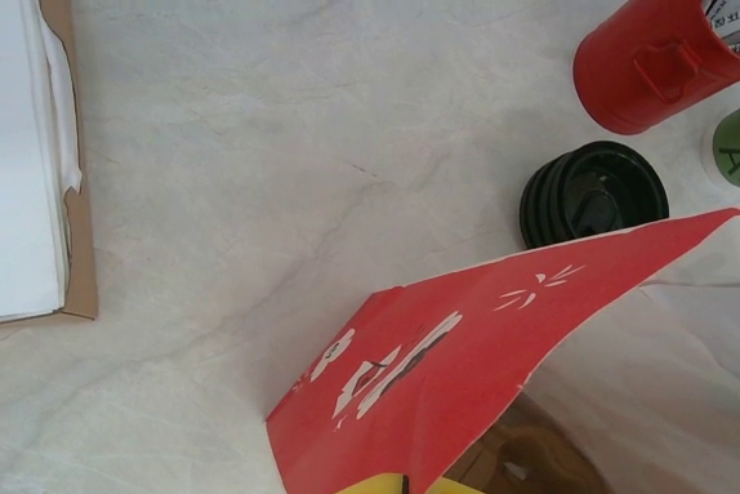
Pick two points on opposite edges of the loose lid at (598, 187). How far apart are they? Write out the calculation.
Physical size ≈ 9.4 cm
Endpoints: (520, 205), (657, 174)
Size in pixels = √((657 − 520)² + (205 − 174)²) = 140 px
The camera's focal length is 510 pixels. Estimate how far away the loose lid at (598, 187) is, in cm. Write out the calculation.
Depth = focal length × physical size ÷ size in pixels = 510 × 9.4 ÷ 140 = 34.2 cm
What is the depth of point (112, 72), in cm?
30.0
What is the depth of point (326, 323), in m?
0.330
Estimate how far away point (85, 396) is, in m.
0.285
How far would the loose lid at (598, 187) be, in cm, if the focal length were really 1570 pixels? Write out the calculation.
Depth = focal length × physical size ÷ size in pixels = 1570 × 9.4 ÷ 140 = 105.4 cm
